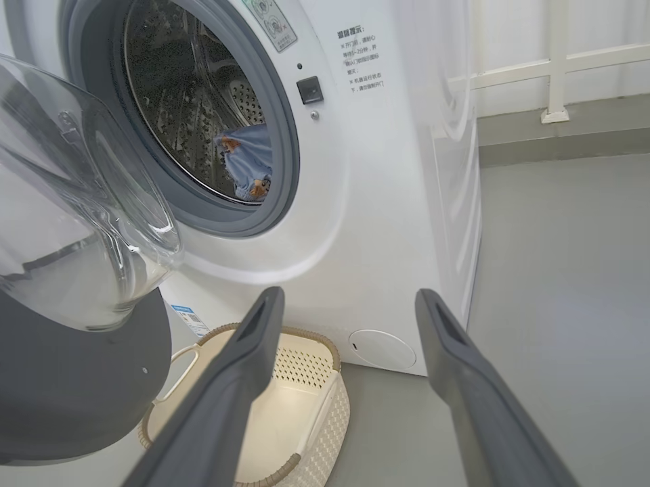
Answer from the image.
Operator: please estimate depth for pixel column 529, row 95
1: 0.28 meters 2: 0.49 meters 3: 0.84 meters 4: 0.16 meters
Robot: 3
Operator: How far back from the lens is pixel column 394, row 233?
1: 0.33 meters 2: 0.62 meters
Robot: 1
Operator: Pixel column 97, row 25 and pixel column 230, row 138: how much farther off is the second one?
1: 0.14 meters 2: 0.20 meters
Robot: 1
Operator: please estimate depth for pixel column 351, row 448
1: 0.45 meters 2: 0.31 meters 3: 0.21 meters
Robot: 1
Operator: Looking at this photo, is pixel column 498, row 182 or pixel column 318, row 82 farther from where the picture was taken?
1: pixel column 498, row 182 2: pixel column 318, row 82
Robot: 1
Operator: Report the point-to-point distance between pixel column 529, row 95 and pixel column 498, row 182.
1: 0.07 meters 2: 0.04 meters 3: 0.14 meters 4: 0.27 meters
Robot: 4
